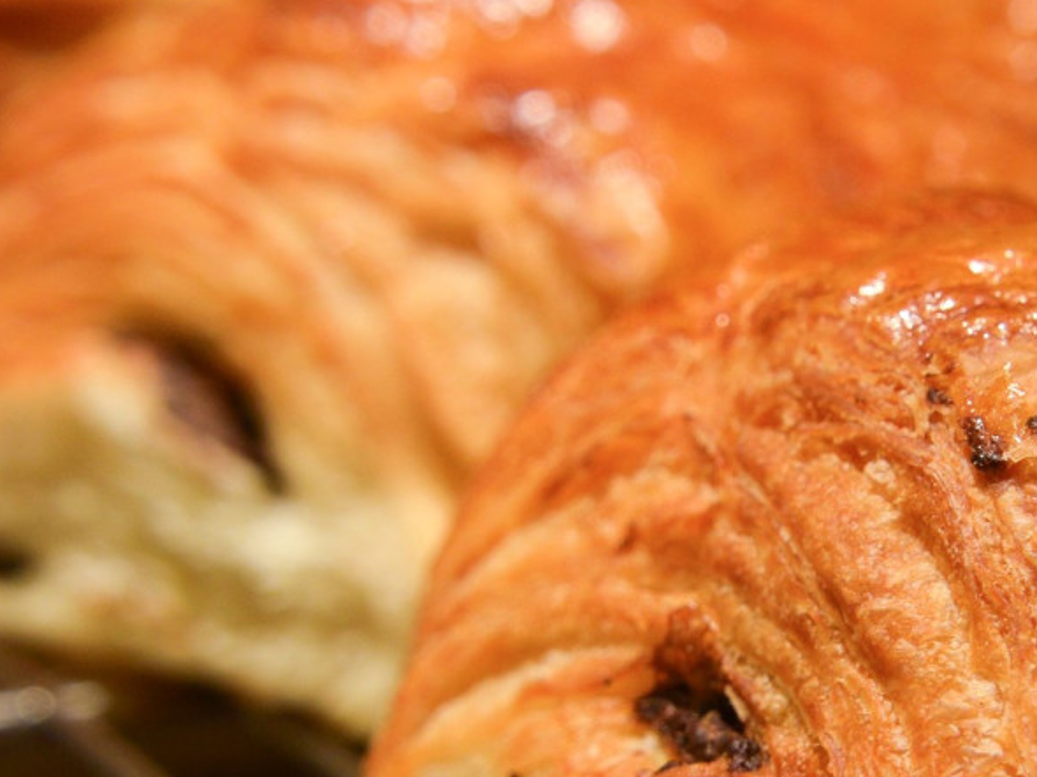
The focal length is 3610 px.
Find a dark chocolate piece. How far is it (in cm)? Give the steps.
Position in the image: (211, 401)
Edges: (145, 331), (282, 491)
Size in pixels = √((282 - 145)² + (491 - 331)²) = 211 px
Physical size ≈ 1.4 cm
Distance = focal length × physical size / size in pixels = 3610 × 1.4 / 211 = 24.0 cm
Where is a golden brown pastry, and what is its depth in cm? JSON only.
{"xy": [464, 236], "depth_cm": 23.1}
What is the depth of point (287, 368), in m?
0.23
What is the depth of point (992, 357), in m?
0.18
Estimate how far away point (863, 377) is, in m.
0.18
